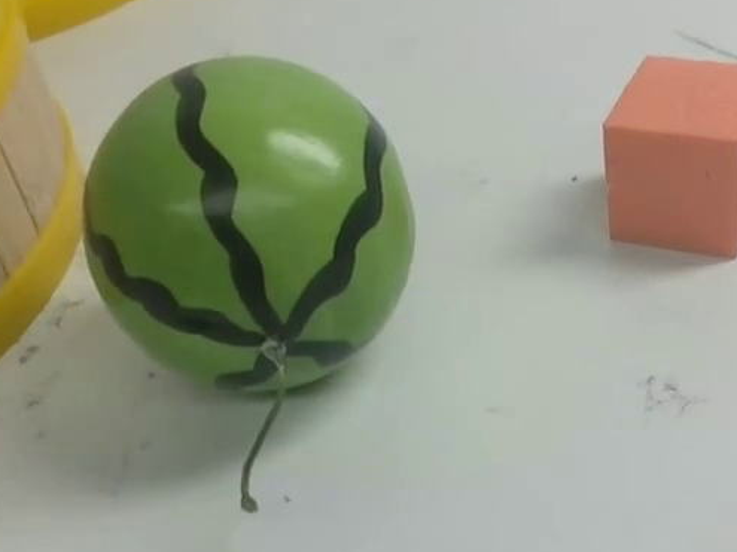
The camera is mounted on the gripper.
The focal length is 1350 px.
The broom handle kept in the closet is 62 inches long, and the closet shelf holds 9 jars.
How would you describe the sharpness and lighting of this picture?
The picture is slightly soft but clear enough, with a bright glare on the round object and soft shadows.

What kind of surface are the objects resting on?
A pale, scuffed flat surface

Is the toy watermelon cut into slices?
No, it's whole.

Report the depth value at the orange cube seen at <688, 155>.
The distance from the camera to the orange cube seen at <688, 155> is 323 mm.

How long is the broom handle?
62 inches

